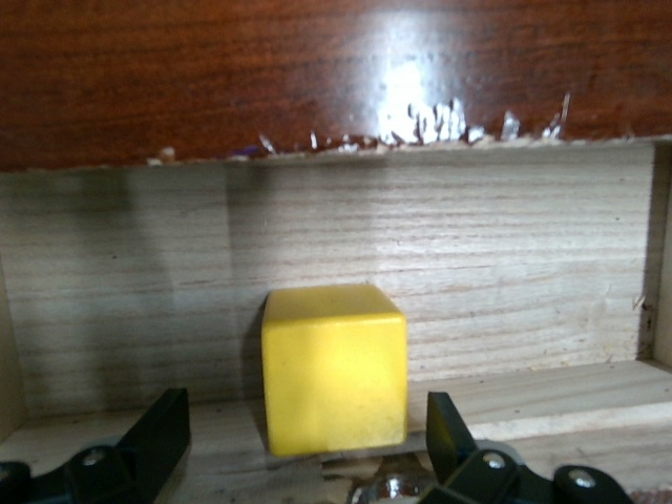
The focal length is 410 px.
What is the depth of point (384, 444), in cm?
14.6
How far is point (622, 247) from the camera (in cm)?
20.0
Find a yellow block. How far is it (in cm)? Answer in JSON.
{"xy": [332, 340], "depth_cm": 13.8}
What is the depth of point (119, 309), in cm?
17.3
